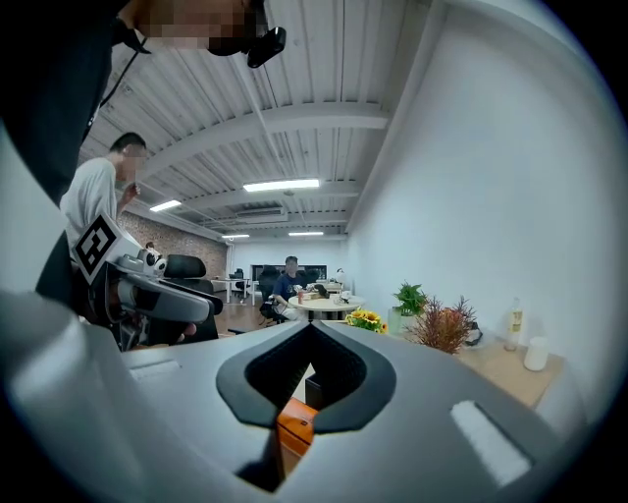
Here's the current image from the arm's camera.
Estimate the camera's range to the surface at (296,181).
Answer:
2.12 m
The surface at (278,316) to the surface at (344,117), how far?
Answer:
2.91 m
For this image, determine the depth of the surface at (290,152).
Answer:
2.33 m
When you look at this photo, can you tell me which of the two, the surface at (413,168) or the surface at (278,316), is positioned farther away from the camera that took it?
Answer:
The surface at (278,316)
Can you measure the surface at (290,152) to the surface at (413,168)?
Answer:
2.01 m
Give me the range from the camera to the surface at (344,117).
Answer:
1.35 m
For the log: distance between the surface at (296,181) and the surface at (403,217)?
Answer:
1.57 m
